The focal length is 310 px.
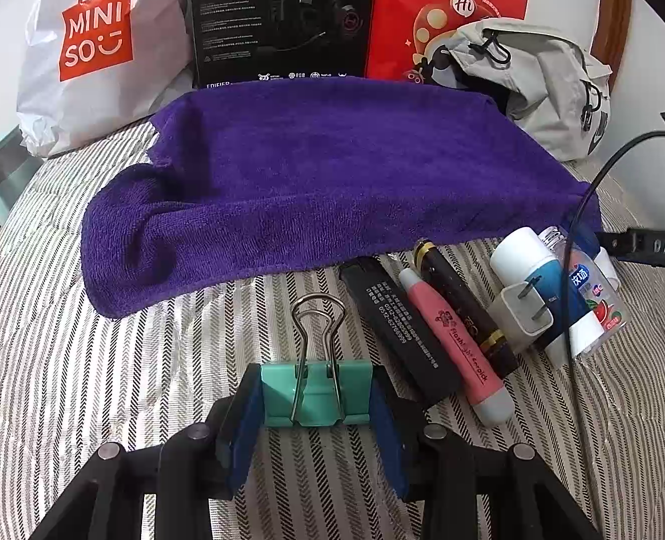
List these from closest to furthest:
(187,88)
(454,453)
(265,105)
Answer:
(454,453)
(265,105)
(187,88)

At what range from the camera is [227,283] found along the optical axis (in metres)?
0.150

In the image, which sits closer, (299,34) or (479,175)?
(479,175)

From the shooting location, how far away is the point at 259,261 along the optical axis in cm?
14.8

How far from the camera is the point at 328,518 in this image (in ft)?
0.280

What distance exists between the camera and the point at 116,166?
22.6cm

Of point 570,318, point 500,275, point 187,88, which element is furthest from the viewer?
point 187,88

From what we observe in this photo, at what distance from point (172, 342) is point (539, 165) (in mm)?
326

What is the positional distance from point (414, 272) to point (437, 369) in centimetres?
5.4

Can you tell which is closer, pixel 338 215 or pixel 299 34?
pixel 338 215

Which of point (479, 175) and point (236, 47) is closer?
point (479, 175)

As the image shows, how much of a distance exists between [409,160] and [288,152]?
0.095 meters

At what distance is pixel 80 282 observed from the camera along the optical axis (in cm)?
14.4

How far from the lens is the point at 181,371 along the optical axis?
0.119m

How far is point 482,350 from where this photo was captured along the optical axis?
122mm

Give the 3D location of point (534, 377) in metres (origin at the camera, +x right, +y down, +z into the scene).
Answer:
(0.106, 0.053, 0.127)

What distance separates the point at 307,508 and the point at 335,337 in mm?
75

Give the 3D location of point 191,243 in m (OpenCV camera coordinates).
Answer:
(-0.066, -0.013, 0.133)

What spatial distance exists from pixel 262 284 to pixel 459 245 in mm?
120

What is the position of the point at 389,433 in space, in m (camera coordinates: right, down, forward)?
(0.017, 0.047, 0.078)

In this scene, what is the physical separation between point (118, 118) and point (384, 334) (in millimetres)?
354

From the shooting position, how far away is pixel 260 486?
0.301ft

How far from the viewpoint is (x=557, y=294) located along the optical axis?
12.5cm
